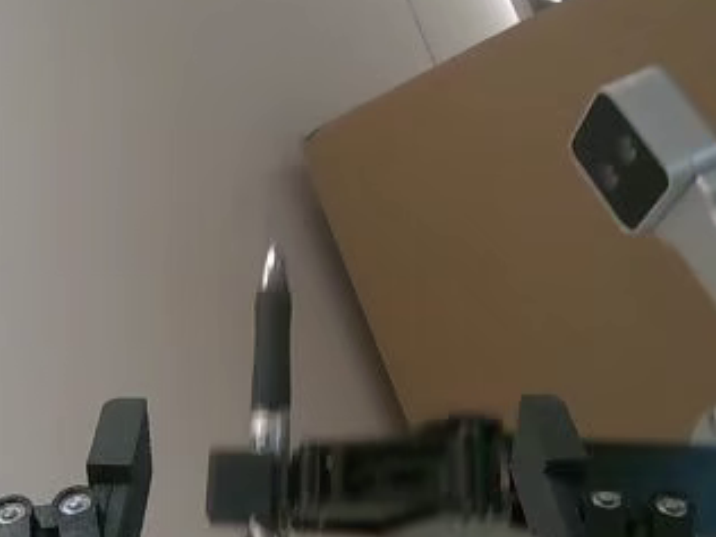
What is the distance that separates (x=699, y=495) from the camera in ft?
0.81

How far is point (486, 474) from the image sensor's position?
0.731ft

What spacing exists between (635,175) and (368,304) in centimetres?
55.0

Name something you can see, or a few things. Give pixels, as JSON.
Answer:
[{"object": "pen", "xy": [270, 399]}]

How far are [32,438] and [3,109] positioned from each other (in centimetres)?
21.6

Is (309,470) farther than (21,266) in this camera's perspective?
No

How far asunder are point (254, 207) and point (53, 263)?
0.840 ft

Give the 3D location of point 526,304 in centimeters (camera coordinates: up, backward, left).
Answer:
(-3.0, -76.5, -14.2)

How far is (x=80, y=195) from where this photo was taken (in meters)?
0.61

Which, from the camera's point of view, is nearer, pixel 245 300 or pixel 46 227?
pixel 46 227

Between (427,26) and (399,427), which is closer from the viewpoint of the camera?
(399,427)

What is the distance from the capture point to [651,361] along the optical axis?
725 millimetres

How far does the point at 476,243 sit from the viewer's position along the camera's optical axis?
777mm

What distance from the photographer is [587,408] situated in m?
0.76

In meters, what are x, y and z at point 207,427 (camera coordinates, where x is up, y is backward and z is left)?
(-0.114, -0.641, 0.109)

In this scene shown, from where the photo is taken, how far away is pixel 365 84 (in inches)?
43.39

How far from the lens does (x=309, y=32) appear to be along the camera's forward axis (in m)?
1.01

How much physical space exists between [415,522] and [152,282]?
1.485ft
